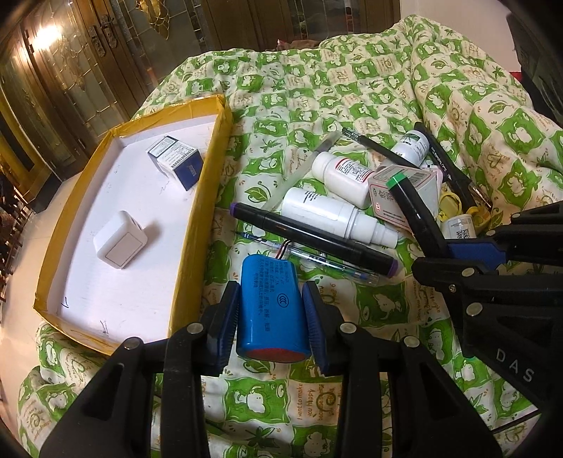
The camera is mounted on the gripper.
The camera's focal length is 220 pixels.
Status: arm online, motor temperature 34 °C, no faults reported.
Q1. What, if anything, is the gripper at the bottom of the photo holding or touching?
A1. A blue cylindrical object with wires

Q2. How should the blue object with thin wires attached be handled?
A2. Gently, without pulling the wires

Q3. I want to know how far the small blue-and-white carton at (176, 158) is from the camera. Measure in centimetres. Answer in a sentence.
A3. Along the camera's viewing axis, the small blue-and-white carton at (176, 158) is 19.5 cm out.

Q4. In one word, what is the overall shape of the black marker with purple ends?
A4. Cylindrical

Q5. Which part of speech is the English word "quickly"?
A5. An adverb

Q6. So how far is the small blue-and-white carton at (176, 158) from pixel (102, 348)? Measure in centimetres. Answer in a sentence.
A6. The 3D distance between the small blue-and-white carton at (176, 158) and pixel (102, 348) comes to 18.8 cm.

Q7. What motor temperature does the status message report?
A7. The reported motor temperature is 34 °C.

